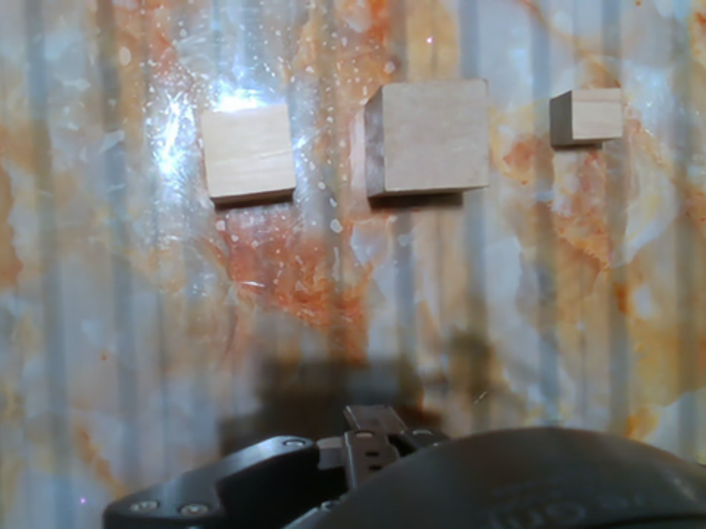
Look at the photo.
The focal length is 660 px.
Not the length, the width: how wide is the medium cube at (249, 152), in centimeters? 4.9
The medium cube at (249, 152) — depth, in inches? 14.7
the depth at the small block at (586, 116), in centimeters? 39.3
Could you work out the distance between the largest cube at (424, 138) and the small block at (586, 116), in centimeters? 10.9
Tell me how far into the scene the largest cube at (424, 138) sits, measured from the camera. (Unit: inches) 14.3
